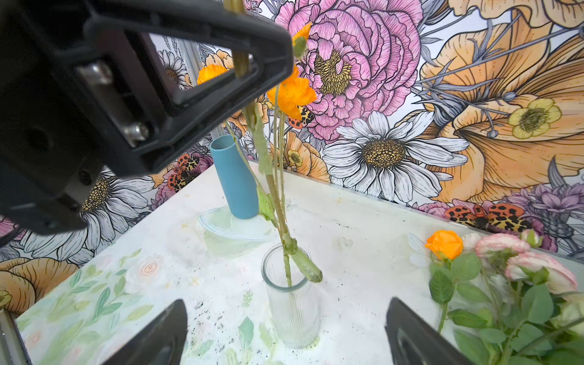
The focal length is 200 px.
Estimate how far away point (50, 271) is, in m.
0.527
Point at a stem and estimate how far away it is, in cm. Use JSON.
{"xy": [524, 350], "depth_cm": 29.5}
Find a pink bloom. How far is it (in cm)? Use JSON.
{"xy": [526, 259], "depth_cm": 35.0}
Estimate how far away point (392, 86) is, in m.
0.442
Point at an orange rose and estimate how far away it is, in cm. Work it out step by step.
Pixel: (445, 242)
Endpoints: (436, 255), (455, 233)
Size in pixels = √((455 − 436)² + (255 − 233)²) = 29 px
Real size ≈ 5.9 cm
Depth = focal length × real size / size in pixels = 200 × 5.9 / 29 = 40.7 cm
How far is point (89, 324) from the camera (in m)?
0.434
